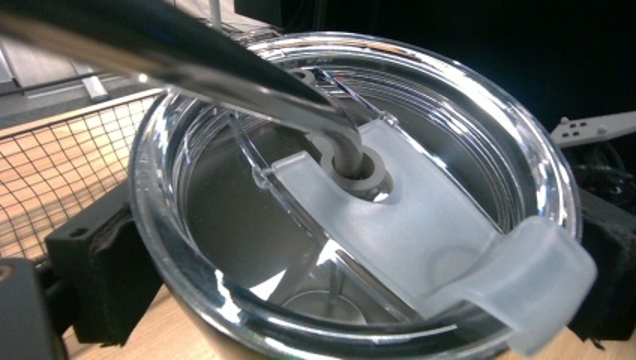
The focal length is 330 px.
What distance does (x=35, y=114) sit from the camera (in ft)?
4.287

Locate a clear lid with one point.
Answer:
[420,248]

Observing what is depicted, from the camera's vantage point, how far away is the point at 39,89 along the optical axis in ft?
4.668

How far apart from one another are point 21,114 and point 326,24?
4.387ft

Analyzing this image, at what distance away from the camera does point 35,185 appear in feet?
1.129

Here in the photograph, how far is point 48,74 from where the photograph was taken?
1.479m

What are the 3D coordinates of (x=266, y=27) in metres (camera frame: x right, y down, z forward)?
(-0.304, -0.893, 1.899)

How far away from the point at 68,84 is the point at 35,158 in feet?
4.707

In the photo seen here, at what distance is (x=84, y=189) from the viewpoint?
34.7cm

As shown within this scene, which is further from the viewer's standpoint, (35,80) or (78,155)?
(35,80)

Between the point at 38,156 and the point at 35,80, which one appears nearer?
the point at 38,156

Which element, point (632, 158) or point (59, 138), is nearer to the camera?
point (632, 158)

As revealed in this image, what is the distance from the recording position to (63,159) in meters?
0.372

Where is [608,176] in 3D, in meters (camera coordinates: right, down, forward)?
(0.224, -0.003, 0.250)

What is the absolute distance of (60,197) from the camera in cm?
33.8

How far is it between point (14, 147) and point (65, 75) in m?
1.457

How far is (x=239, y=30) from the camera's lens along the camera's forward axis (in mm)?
2004

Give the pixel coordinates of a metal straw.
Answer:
[225, 68]

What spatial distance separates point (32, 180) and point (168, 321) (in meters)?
0.235
